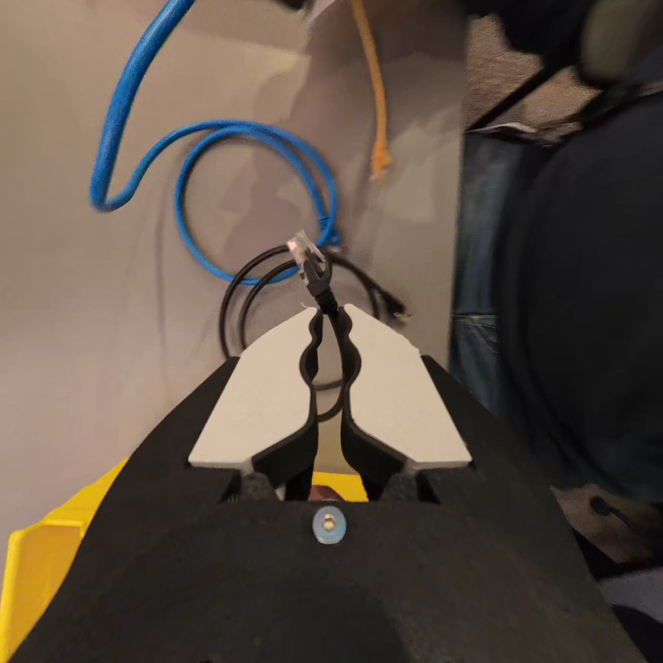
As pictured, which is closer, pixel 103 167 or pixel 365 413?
pixel 365 413

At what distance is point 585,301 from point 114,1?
0.456m

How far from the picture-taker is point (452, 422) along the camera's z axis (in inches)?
2.80

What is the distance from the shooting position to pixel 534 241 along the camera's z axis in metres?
0.270

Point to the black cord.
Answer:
[317,277]

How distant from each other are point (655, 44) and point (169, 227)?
0.448m

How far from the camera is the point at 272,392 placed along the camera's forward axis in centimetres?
8.0

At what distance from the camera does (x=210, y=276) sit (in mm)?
260

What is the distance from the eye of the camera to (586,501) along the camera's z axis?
1278 mm

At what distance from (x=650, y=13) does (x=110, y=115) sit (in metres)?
0.420

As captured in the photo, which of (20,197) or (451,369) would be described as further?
(451,369)

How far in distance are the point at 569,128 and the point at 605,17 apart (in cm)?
7.7

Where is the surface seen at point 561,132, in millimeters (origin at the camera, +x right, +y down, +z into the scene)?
(242, -210, 293)

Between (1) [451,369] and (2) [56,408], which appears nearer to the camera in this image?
(2) [56,408]

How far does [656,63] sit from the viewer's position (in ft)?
0.701

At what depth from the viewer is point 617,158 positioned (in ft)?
0.708

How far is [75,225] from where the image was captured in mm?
238

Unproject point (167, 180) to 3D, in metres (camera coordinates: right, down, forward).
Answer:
(-0.145, -0.134, 0.246)
